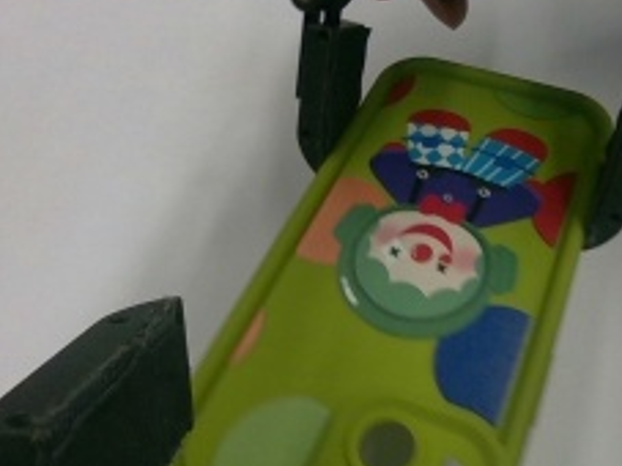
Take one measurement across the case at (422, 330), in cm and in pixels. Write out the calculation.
True span: about 6.9 cm
Edge pixels: (253, 277), (545, 370)
Apparent span = sqrt((545 - 253)^2 + (370 - 277)^2) = 306 px
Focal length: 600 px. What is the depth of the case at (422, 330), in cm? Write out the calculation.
Depth = focal length * true span / apparent span = 600 * 6.9 / 306 = 13.5 cm
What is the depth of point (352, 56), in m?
0.155
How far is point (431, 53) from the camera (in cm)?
28.9
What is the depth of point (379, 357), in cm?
12.8
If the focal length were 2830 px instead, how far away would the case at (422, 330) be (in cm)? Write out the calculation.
Depth = focal length * true span / apparent span = 2830 * 6.9 / 306 = 63.8 cm
